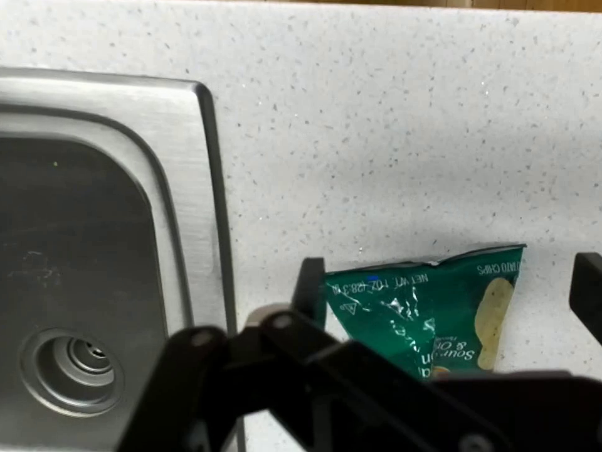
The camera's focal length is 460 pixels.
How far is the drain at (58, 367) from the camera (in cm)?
49.0
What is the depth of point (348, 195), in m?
0.28
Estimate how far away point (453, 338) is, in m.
0.26
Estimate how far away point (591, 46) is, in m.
0.25
